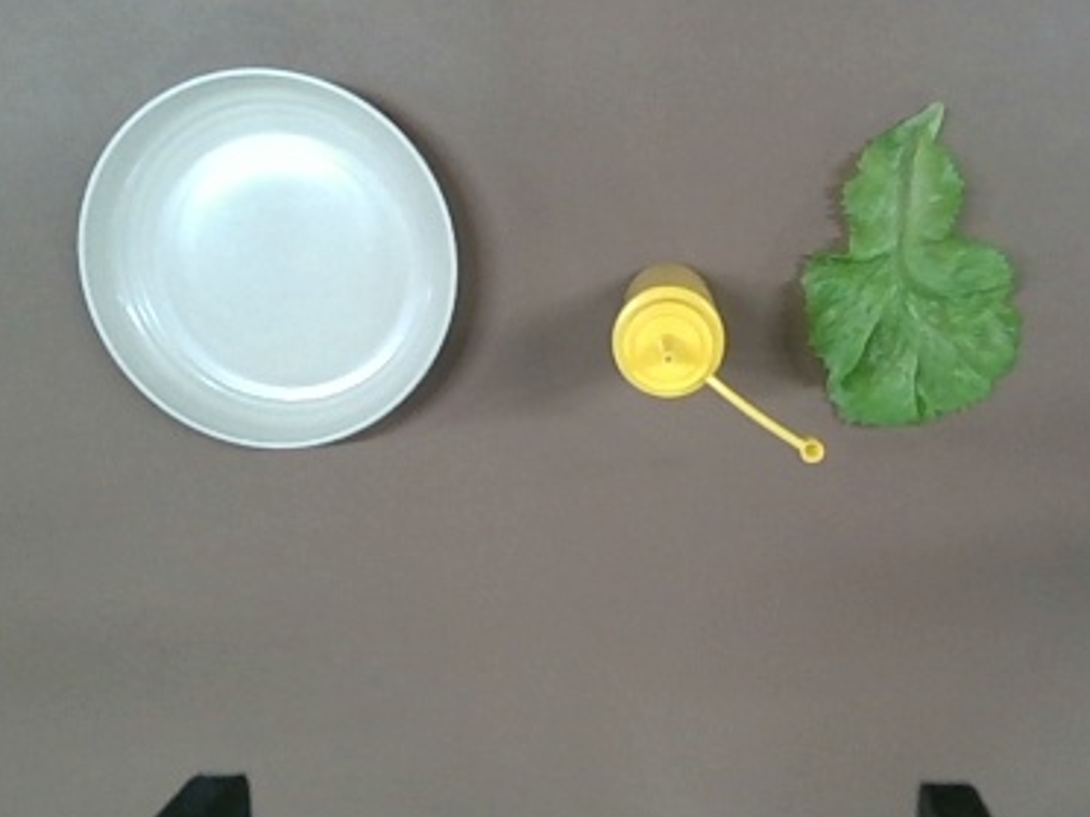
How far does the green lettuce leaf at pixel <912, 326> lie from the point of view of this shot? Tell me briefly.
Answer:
609 mm from the camera.
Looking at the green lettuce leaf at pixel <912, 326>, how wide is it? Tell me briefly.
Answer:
Maybe 97 mm.
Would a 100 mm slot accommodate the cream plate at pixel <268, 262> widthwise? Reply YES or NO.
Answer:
NO
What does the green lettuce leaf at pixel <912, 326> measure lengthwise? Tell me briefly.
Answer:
I make the green lettuce leaf at pixel <912, 326> about 140 mm.
